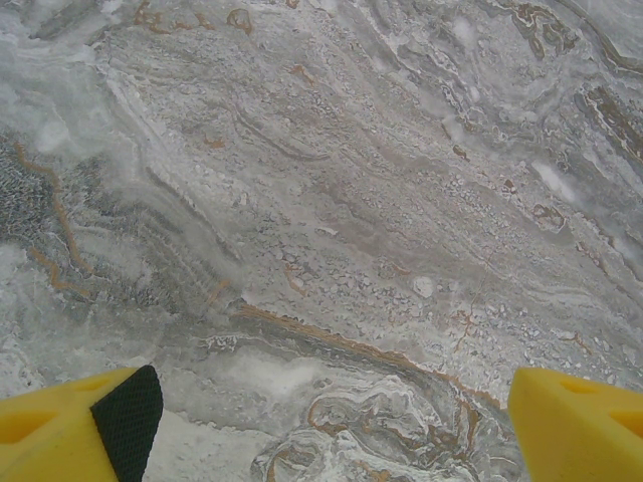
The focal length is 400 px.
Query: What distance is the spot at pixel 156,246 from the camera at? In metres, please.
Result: 0.164
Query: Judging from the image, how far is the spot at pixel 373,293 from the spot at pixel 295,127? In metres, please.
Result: 0.091
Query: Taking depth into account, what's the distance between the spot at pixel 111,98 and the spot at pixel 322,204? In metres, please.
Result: 0.107
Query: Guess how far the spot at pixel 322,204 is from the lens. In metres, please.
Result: 0.189
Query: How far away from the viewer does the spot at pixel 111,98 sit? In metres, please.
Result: 0.177
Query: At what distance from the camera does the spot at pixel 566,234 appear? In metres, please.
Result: 0.224
